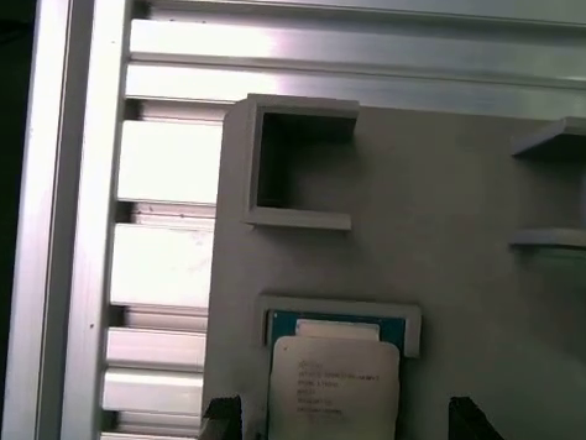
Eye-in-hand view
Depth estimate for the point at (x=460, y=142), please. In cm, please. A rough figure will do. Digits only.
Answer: 18
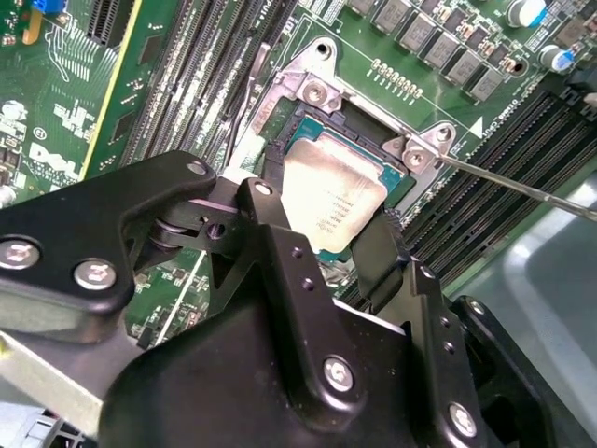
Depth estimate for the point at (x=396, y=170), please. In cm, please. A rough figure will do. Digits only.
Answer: 15
